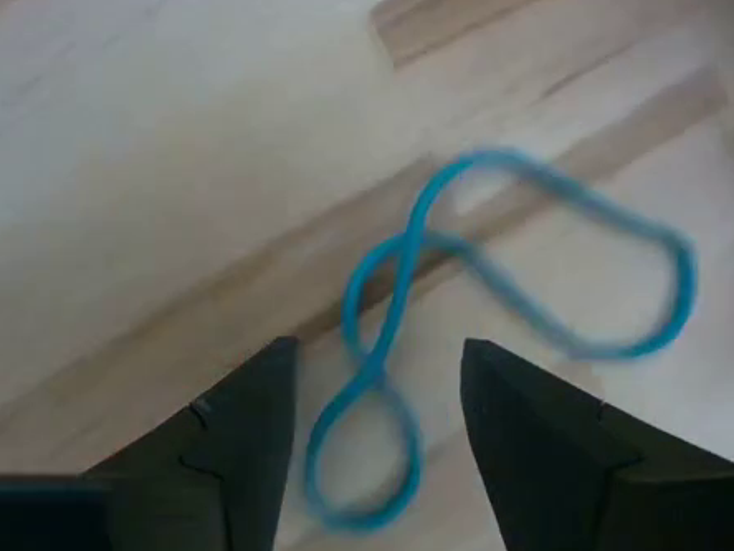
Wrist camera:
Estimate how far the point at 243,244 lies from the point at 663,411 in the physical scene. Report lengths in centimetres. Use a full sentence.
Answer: The estimated distance from the point at 243,244 to the point at 663,411 is 11.3 cm.
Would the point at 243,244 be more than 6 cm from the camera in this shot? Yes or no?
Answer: yes
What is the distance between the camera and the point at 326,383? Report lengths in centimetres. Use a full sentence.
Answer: Seen from the camera, the point at 326,383 lies at a depth of 11.3 cm.
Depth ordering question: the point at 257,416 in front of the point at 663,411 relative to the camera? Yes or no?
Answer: yes
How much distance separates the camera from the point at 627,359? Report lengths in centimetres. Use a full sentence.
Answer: The distance between the camera and the point at 627,359 comes out to 13.3 cm.
